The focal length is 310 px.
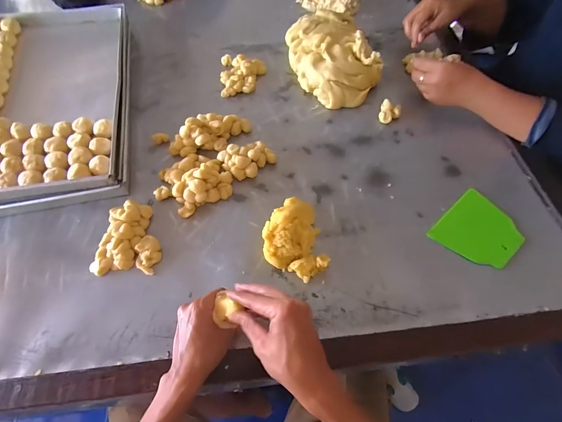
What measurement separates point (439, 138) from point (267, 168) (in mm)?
330

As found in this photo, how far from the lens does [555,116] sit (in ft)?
1.81

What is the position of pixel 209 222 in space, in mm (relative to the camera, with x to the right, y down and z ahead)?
(-120, 20, 515)

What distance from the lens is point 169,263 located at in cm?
47.8

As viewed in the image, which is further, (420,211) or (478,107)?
(478,107)

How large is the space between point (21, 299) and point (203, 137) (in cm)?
38.6

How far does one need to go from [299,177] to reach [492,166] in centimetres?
34.1

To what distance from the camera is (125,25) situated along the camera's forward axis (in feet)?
2.33

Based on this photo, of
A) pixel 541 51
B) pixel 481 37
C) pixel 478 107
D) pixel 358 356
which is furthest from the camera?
pixel 481 37

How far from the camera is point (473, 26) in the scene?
2.615ft

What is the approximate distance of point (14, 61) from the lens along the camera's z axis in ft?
2.14

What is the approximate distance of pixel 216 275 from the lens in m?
0.47

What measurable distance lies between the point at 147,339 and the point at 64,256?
0.690 ft

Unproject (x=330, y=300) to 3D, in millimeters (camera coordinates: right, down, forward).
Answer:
(71, 131, 455)

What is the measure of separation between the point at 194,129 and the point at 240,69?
0.21 metres

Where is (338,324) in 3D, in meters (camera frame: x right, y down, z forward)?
(0.080, 0.159, 0.436)

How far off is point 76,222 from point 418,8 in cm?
79.2

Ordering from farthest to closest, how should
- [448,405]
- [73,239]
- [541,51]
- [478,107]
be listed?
[448,405], [541,51], [478,107], [73,239]

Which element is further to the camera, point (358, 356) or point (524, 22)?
point (524, 22)

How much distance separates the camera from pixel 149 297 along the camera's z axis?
0.45 m

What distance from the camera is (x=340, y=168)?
0.57 metres

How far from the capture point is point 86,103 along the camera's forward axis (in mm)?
597

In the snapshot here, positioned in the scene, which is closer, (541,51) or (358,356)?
(358,356)
